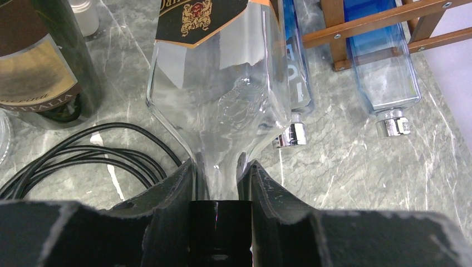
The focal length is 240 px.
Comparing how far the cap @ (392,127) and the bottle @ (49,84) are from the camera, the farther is the cap.
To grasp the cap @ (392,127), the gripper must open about 21mm.
